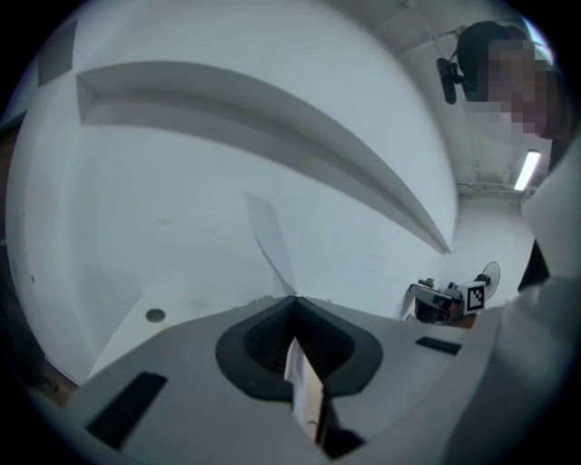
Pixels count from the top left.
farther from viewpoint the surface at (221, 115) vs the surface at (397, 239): the surface at (397, 239)
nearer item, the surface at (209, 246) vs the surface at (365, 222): the surface at (209, 246)
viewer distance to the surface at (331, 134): 0.436 m
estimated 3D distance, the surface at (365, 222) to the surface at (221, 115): 0.815 m
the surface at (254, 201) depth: 0.455 m
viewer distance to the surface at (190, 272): 0.395 m
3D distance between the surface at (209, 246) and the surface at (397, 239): 1.193 m
